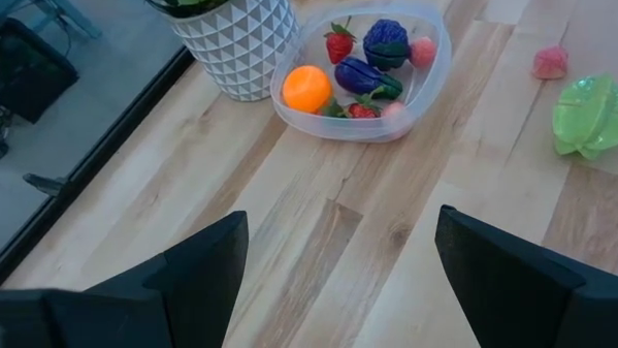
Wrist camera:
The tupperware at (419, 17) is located 11.9 inches from the end effector's fingertips.
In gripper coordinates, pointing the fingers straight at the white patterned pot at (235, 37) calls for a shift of 3.4 inches to the left and 2.4 inches up.
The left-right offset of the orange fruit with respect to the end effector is 0.5 inches to the left.
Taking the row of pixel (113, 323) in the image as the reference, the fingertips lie above it.
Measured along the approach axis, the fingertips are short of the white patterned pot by 10.7 inches.
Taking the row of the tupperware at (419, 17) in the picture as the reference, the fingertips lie below it.
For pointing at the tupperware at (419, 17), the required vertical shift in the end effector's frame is up.
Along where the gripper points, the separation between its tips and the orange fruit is 9.8 inches.
